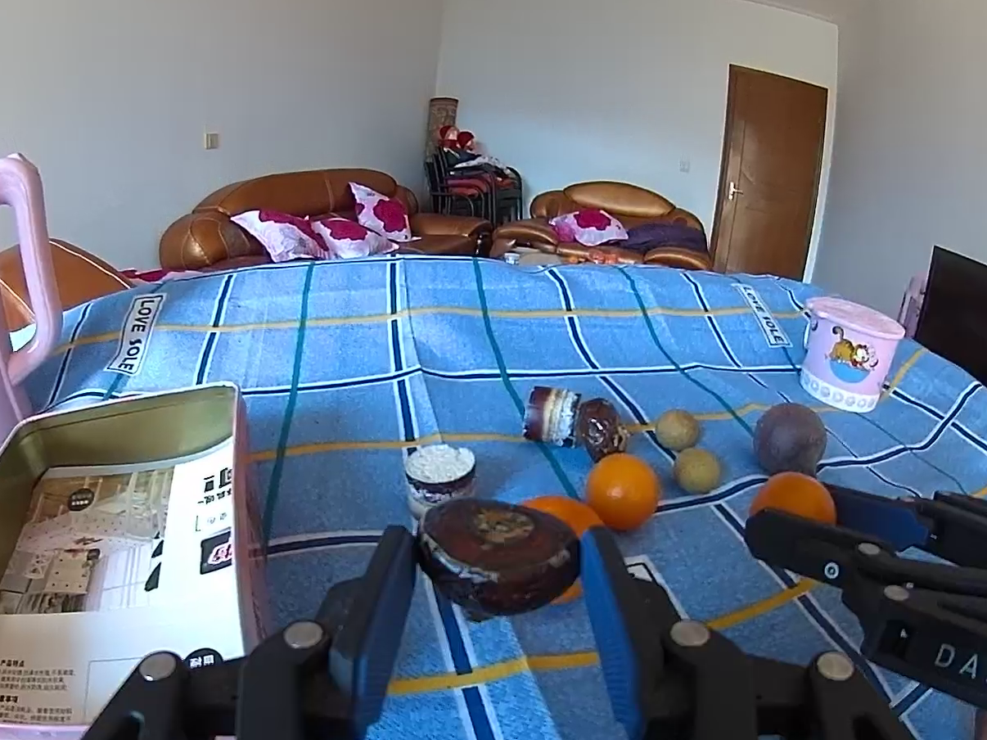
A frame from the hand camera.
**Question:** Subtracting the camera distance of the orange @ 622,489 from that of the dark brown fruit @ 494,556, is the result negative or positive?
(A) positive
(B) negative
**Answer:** B

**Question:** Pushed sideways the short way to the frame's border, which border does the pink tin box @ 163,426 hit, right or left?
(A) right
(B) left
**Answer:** B

